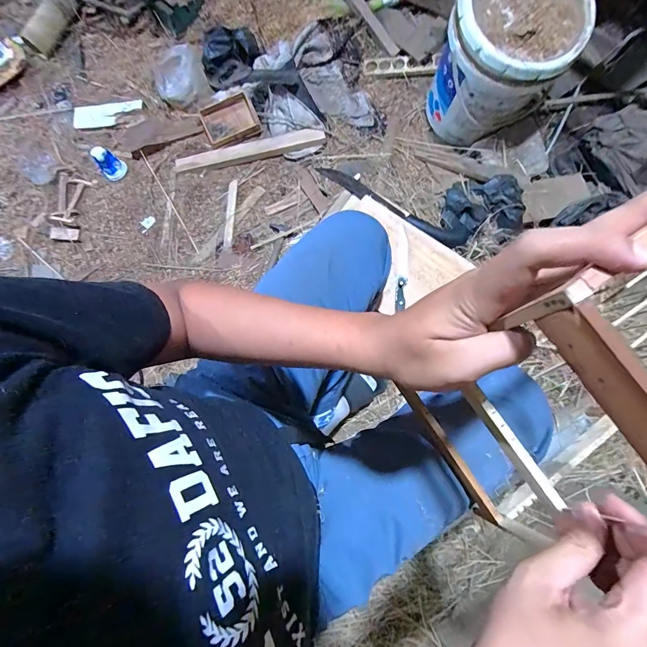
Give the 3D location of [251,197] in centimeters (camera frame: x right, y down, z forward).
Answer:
(-21.6, -38.2, 107.9)

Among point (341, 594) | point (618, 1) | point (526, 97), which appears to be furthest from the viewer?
point (618, 1)

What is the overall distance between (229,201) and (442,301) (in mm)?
984

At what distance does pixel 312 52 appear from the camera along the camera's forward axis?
1.109 meters

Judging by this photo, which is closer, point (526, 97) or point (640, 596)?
point (640, 596)

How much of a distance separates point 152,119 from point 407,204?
0.821 metres

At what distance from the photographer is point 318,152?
42.45 inches

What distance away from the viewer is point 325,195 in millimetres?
1062

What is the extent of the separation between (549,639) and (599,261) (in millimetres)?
202

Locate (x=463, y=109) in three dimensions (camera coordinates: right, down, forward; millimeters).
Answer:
(381, -580, 967)

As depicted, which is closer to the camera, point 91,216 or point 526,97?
point 526,97

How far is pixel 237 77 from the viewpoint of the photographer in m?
1.118

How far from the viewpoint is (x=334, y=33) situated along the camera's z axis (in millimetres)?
1123

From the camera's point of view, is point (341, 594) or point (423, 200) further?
point (423, 200)

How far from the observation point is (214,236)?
1047 mm

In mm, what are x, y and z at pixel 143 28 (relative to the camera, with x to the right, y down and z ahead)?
(-576, -943, 1143)

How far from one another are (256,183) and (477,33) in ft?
2.164

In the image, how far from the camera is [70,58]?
3.756 feet

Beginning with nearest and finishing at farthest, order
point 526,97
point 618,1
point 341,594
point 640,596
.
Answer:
point 640,596
point 341,594
point 526,97
point 618,1

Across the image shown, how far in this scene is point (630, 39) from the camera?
1.101 meters

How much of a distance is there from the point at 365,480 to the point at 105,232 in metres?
1.011

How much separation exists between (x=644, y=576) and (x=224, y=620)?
0.723 feet

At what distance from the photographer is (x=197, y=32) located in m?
1.154
